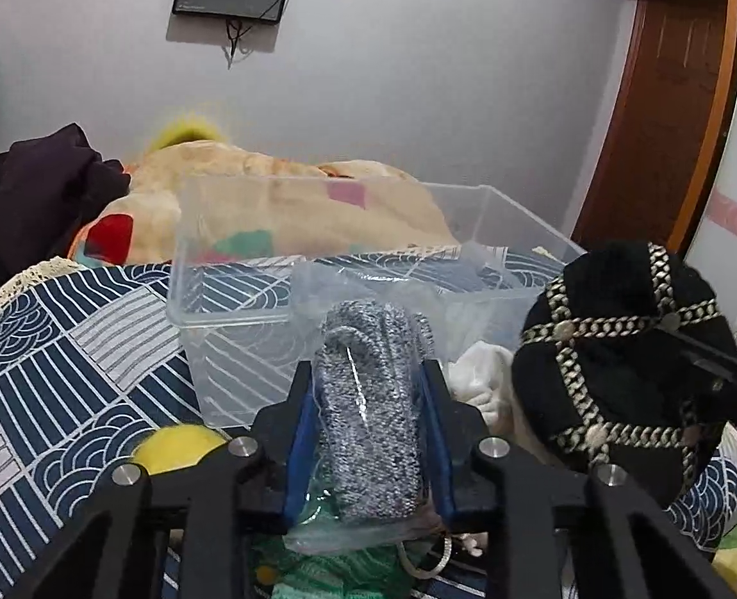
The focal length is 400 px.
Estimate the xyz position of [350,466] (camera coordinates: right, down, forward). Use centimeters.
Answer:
(-0.5, 4.5, 9.9)

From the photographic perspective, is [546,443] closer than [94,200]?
Yes

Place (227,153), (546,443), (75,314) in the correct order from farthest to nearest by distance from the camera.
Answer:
(227,153) → (75,314) → (546,443)

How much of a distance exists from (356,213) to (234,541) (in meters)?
0.276

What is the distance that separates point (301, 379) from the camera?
10.9cm

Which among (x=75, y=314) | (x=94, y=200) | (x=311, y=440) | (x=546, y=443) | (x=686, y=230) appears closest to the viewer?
(x=311, y=440)

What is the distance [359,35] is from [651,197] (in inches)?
64.93

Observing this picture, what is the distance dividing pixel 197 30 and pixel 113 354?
4.595 feet

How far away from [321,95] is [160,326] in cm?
141.6

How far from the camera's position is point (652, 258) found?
0.424ft

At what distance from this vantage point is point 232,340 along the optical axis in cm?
14.2

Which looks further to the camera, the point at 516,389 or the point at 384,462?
the point at 516,389

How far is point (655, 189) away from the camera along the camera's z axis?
1597 millimetres

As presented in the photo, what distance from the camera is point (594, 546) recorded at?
0.175 ft

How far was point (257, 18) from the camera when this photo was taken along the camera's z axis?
107.5 centimetres

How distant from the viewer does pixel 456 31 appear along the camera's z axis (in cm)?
138.2

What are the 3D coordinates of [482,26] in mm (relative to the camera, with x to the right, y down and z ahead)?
(515, -1211, 1398)

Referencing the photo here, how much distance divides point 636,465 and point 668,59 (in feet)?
7.844

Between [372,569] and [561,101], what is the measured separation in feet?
7.427

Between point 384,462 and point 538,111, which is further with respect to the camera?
point 538,111

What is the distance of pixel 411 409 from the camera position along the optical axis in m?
0.112

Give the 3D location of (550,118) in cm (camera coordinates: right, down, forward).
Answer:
(98.0, -95.6, 179.3)

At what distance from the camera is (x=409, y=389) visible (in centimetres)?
11.6
